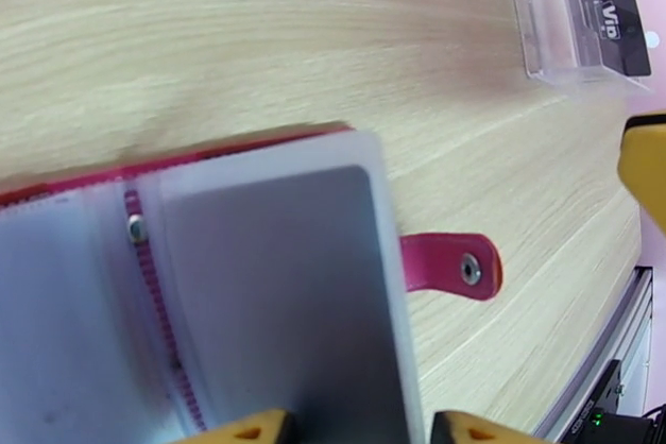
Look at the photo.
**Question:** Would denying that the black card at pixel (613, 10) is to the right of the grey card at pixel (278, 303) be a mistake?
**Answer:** yes

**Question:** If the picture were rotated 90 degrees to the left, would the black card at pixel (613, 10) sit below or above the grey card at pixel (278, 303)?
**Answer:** above

